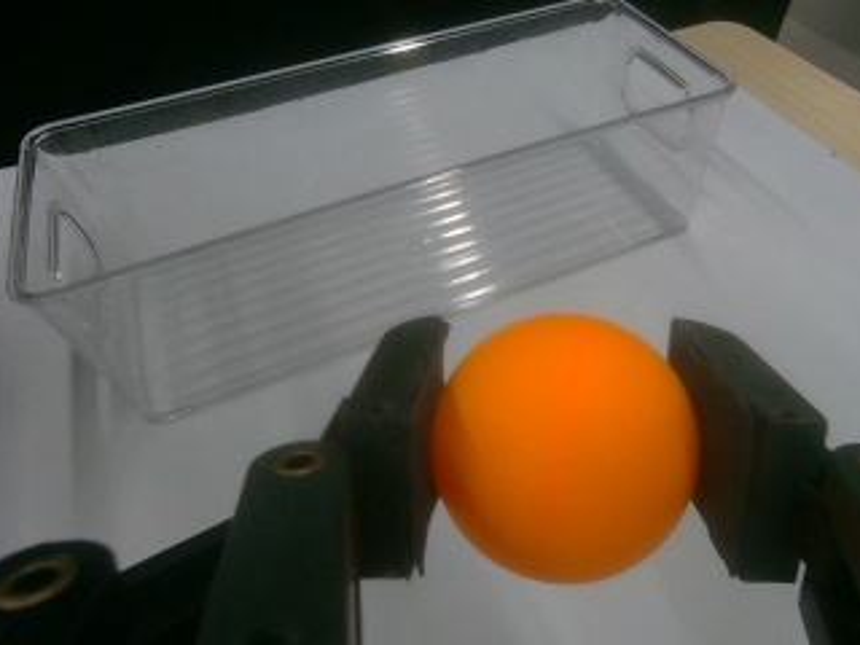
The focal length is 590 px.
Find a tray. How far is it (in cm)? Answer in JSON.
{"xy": [275, 159], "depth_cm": 26.6}
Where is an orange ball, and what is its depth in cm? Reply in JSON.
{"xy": [563, 428], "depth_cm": 7.0}
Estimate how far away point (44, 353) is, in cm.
24.4
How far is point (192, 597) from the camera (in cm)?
6.1
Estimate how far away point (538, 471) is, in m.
0.072
